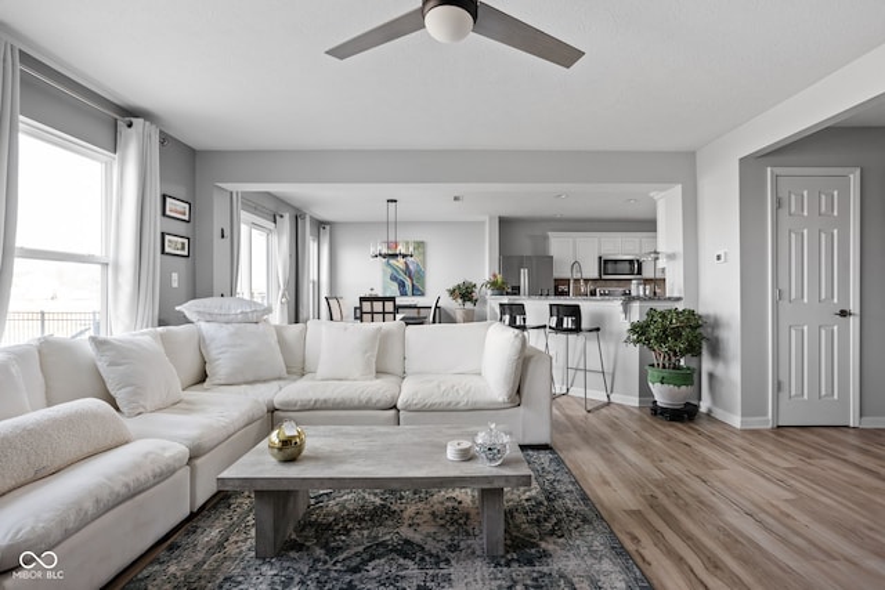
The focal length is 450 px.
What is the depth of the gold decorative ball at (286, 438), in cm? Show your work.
Opposite edges: (286, 420), (286, 462)
True size ≈ 17.8 cm
Size in pixels = 462 − 420 = 42 px
Depth = focal length × true size ÷ size in pixels = 450 × 17.8 ÷ 42 = 190.7 cm
